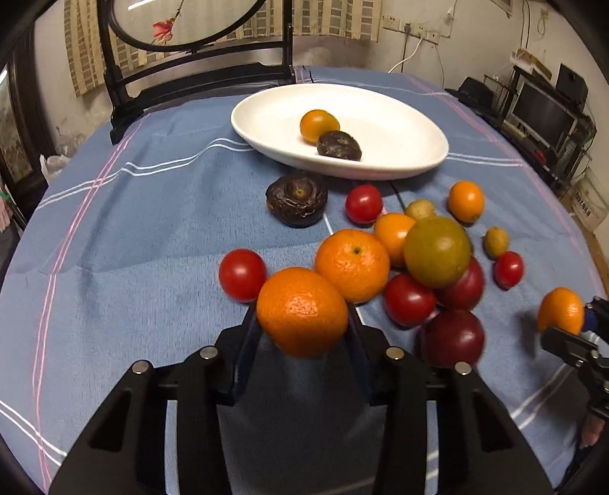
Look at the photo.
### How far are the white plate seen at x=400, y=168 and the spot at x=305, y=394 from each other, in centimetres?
16.8 centimeters

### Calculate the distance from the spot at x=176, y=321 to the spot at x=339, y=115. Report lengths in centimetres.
31.4 centimeters

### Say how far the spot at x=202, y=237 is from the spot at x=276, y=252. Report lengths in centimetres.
5.8 centimeters

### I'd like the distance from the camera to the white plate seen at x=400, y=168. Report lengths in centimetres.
16.5 centimeters

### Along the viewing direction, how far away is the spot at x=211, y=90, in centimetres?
38.3 centimeters

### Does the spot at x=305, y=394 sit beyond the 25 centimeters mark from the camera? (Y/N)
N

